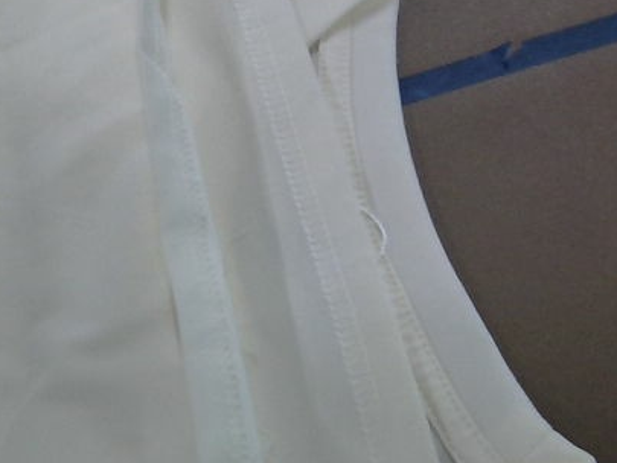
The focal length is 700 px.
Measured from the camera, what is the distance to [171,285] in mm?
234

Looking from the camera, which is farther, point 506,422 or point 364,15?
point 364,15

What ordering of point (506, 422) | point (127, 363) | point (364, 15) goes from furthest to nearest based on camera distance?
point (364, 15)
point (127, 363)
point (506, 422)

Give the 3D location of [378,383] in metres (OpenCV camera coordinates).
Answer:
(0.021, 0.046, 0.210)

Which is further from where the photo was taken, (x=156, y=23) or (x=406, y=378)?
(x=156, y=23)

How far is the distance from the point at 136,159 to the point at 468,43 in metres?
0.12

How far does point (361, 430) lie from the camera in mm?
207

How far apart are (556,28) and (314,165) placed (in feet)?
0.31

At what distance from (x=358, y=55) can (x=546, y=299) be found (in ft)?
0.34

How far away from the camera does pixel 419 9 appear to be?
0.25 meters

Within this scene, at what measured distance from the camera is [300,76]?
0.803 ft

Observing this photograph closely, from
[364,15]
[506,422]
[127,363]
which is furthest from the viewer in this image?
[364,15]

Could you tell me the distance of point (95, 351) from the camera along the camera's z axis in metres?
0.23

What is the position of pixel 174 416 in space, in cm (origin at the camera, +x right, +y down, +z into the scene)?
(-4.2, 5.8, 22.1)

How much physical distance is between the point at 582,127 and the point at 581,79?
17mm

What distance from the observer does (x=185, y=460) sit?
21.6cm

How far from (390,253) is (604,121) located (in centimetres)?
8.0

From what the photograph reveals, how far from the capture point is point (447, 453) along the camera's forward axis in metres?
0.20

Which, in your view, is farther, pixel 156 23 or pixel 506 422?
pixel 156 23

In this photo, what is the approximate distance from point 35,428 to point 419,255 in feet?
0.45

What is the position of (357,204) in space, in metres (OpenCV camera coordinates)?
(0.016, -0.009, 0.228)

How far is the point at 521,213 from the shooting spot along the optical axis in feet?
0.73

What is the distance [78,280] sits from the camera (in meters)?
0.24
